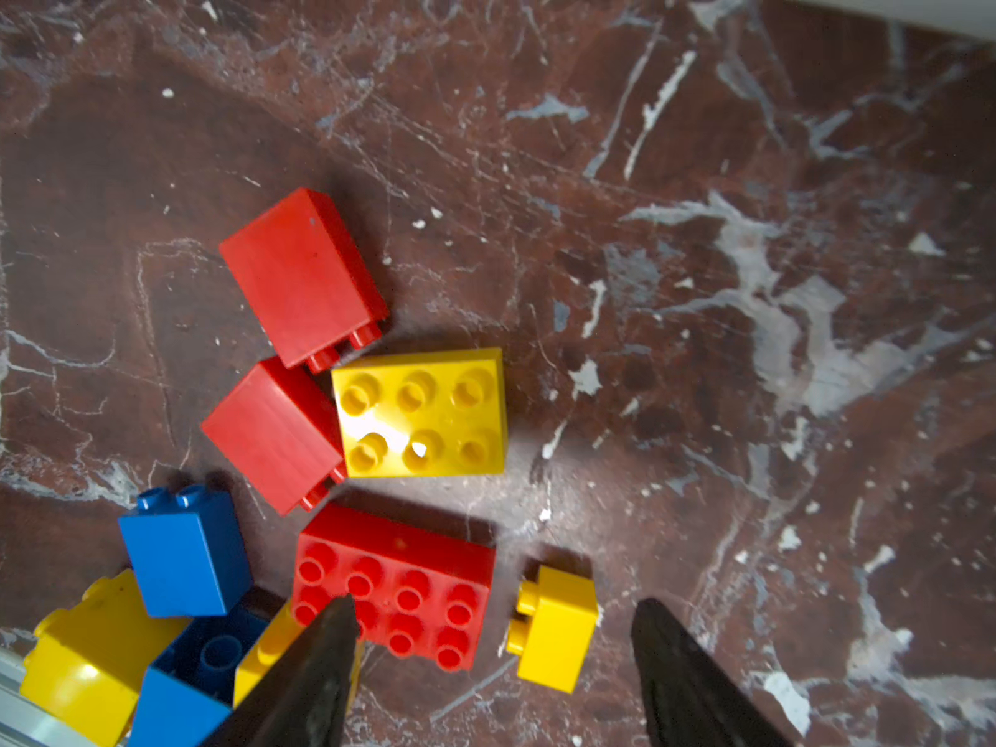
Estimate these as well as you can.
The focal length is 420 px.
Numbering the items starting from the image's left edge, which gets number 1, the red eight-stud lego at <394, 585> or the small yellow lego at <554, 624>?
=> The red eight-stud lego
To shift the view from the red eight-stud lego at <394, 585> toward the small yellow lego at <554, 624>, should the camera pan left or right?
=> Right
